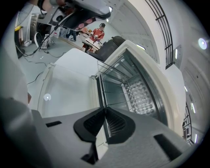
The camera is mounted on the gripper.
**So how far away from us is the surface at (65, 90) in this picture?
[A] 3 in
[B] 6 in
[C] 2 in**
[B] 6 in

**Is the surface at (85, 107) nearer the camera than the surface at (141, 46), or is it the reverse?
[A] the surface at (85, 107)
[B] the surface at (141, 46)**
[A] the surface at (85, 107)

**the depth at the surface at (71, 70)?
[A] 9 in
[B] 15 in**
[A] 9 in

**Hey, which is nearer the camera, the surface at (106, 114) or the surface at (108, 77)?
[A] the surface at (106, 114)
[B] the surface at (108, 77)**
[A] the surface at (106, 114)

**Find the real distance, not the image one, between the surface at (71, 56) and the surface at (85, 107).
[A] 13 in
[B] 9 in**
[A] 13 in

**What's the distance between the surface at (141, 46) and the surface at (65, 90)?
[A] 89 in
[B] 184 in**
[B] 184 in

